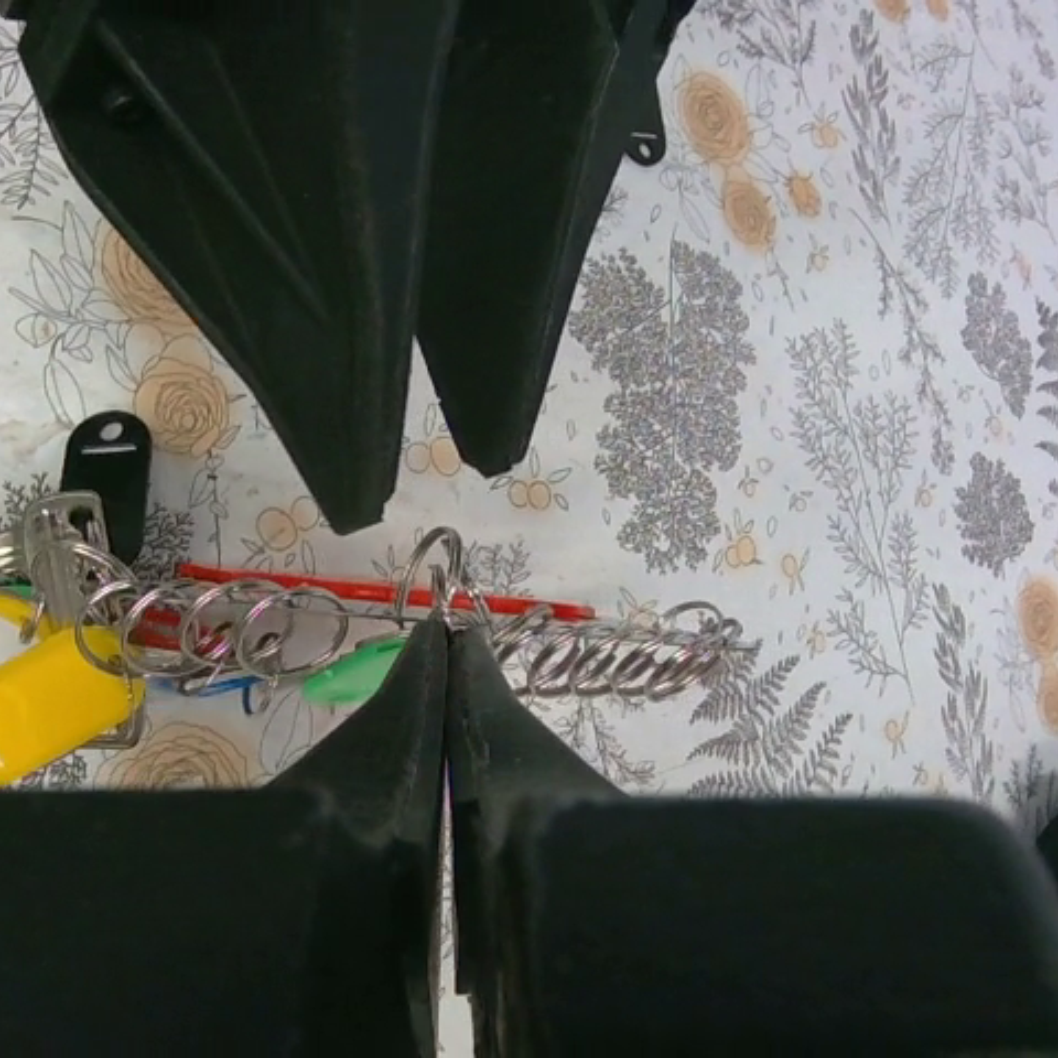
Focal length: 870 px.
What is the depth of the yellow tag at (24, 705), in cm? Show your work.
True size ≈ 2.1 cm
Edge pixels: (1, 666), (55, 757)
Apparent size = √((55 - 1)² + (757 - 666)²) = 106 px
Depth = focal length · true size / apparent size = 870 · 2.1 / 106 = 17.2 cm
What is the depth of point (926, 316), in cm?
40.2
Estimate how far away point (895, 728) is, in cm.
36.0
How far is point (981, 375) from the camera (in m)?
0.418
